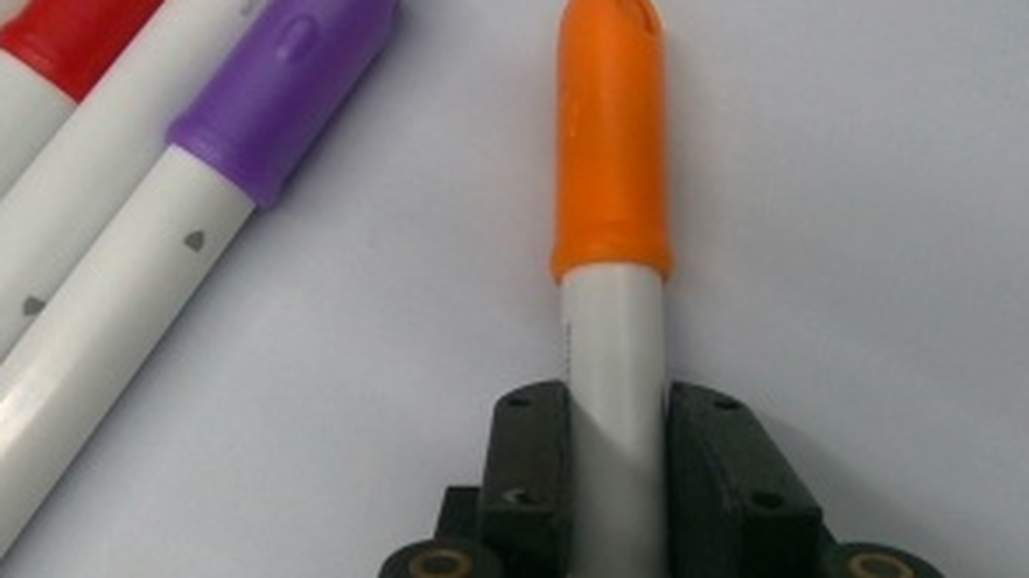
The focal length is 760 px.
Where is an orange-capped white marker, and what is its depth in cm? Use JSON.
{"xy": [614, 260], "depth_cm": 10.6}
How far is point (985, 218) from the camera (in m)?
0.119
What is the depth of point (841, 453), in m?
0.113
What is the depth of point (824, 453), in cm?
11.3
